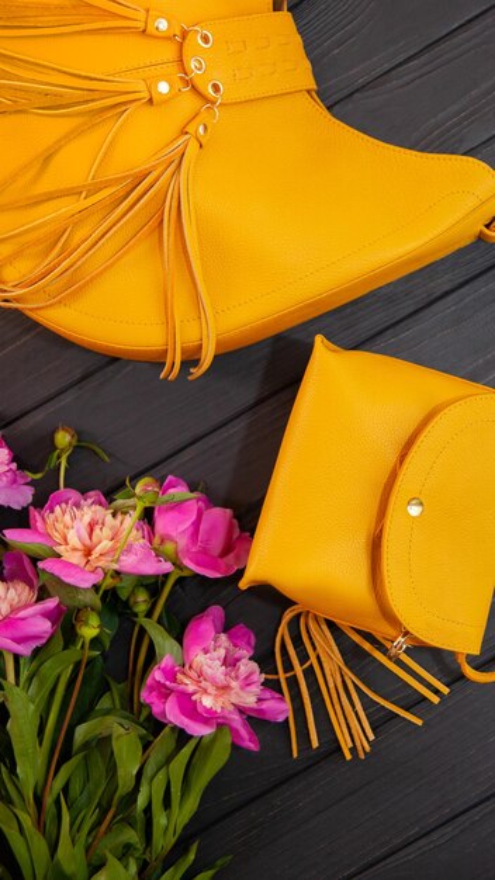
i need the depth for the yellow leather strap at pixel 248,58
The range from the camera to the yellow leather strap at pixel 248,58 is 108.9 centimetres.

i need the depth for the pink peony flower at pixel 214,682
The range from the camera to the pink peony flower at pixel 214,682 is 115.0 centimetres.

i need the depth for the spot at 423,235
The range from the camera to the spot at 423,235 is 110.9 centimetres.

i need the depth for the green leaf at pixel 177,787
The range from the camera to the green leaf at pixel 177,787 is 117.5 centimetres.

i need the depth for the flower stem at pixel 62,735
The range from the camera to the flower stem at pixel 62,735 is 116.1 centimetres.

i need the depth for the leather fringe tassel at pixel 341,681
The range from the camera to the leather fringe tassel at pixel 341,681 is 126.1 centimetres.

